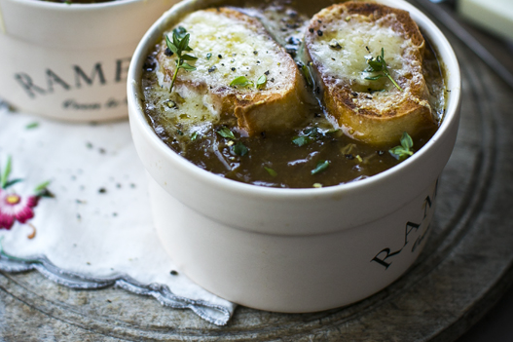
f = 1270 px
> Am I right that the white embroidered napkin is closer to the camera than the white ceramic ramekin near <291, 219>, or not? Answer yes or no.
no
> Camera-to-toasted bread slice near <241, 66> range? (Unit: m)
0.458
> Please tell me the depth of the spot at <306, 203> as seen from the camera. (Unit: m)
0.420
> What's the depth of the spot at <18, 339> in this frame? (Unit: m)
0.455
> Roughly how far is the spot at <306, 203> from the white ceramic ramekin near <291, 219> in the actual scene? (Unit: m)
0.009
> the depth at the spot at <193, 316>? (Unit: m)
0.462
